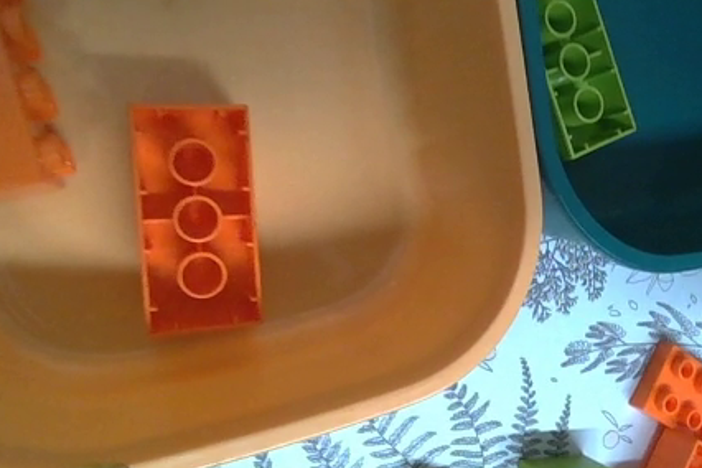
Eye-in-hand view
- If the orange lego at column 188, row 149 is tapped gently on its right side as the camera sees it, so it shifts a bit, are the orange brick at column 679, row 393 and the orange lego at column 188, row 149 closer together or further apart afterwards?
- Further apart.
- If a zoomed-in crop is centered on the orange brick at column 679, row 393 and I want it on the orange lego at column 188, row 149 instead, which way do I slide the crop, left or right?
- Left.
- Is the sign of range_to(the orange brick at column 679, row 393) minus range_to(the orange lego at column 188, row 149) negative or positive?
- Positive.
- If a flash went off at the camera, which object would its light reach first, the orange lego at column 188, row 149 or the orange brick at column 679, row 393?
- The orange lego.
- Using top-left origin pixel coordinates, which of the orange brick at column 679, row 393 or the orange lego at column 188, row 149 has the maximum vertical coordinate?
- The orange brick.
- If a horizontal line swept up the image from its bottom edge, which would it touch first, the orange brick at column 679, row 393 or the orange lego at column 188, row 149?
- The orange brick.
